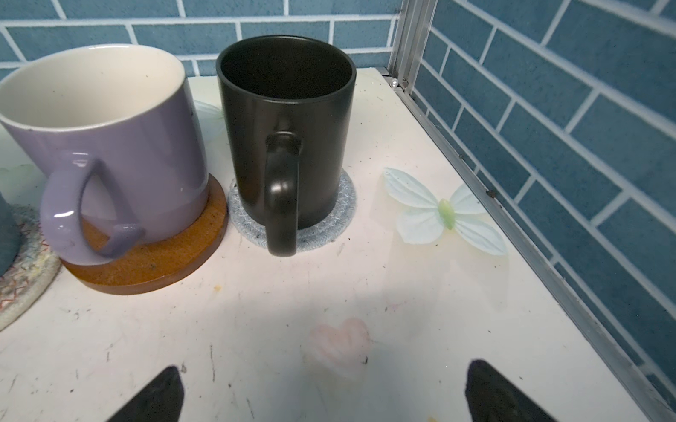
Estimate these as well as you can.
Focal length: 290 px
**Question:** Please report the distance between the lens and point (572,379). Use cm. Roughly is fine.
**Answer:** 18 centimeters.

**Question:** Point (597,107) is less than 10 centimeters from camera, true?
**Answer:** no

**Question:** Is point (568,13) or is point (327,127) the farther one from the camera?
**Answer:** Point (568,13), by depth.

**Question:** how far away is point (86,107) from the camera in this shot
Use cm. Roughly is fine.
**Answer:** Estimated at 17 centimeters.

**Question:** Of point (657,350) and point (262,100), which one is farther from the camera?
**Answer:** That would be point (657,350).

